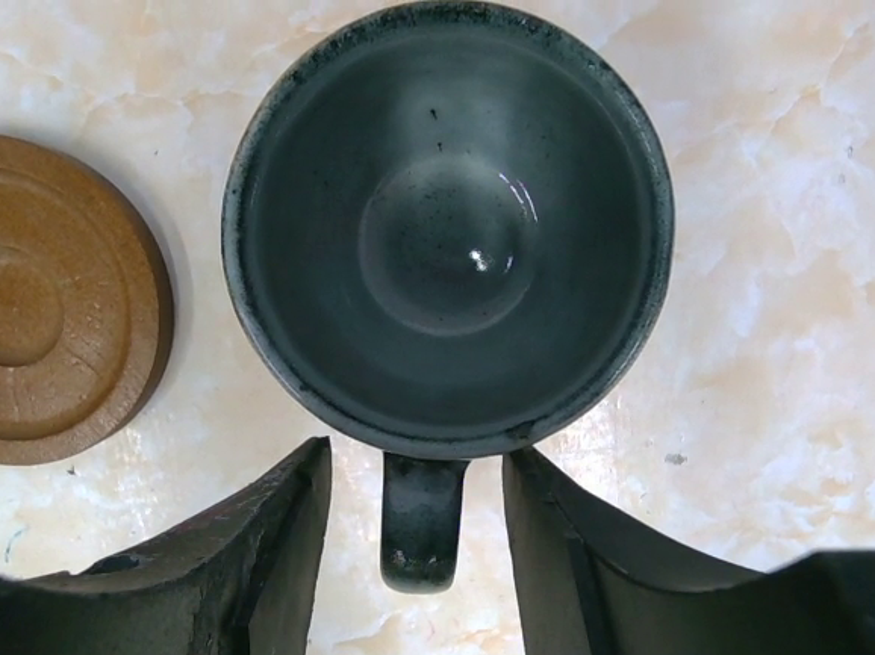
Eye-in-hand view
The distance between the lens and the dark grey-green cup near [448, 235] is 13.4 centimeters.
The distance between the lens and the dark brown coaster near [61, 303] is 19.6 centimeters.
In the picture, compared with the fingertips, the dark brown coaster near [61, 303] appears higher.
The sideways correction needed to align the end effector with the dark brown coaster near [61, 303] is 12.0 centimeters left.
